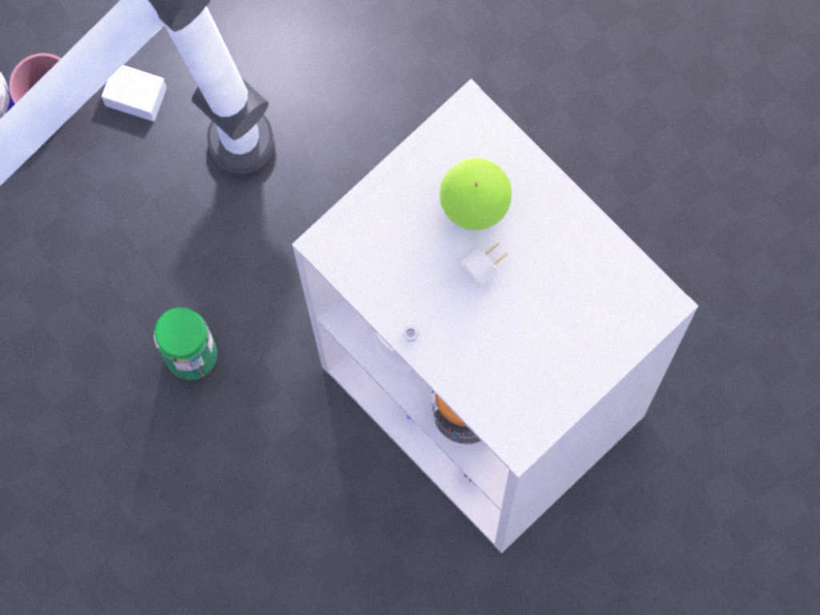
line length the plug at (480, 266) to the block at (134, 93): 0.82 m
line length the spot at (170, 106) to the spot at (376, 395): 0.44 m
line length the spot at (582, 532) to the jar at (185, 343): 0.52 m
